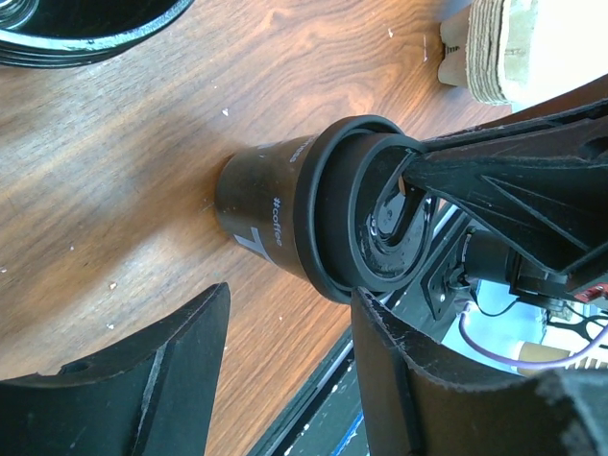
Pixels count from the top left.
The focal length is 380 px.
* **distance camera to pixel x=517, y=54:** 39.5 centimetres.
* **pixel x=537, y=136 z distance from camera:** 13.1 centimetres.
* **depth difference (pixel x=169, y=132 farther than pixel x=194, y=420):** 10.4 centimetres.
